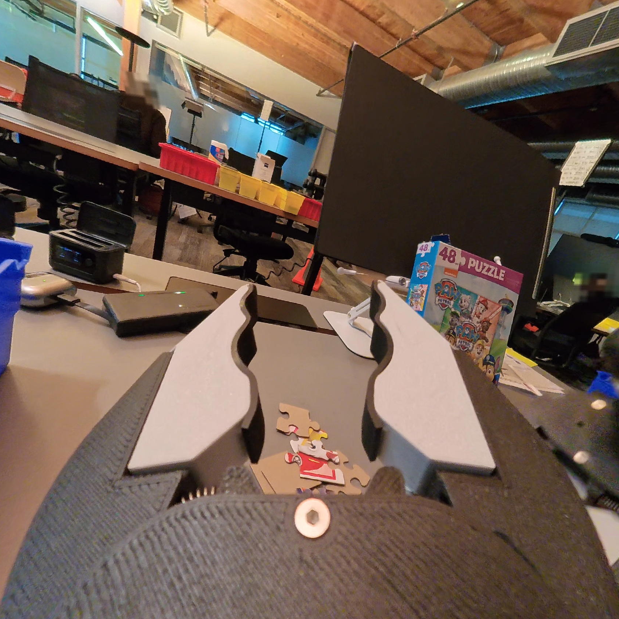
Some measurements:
- distance camera to the upright puzzle box at [468, 308]: 41 cm
- nearest pick (the table at [61, 365], pixel [59, 65]): the table at [61, 365]
- pixel [413, 30] depth from viewpoint: 377 cm
- viewer distance to pixel [356, 224]: 41 cm
- camera range to pixel [73, 115]: 185 cm
- depth reading for pixel [524, 203]: 52 cm
- pixel [599, 449] range from camera: 18 cm
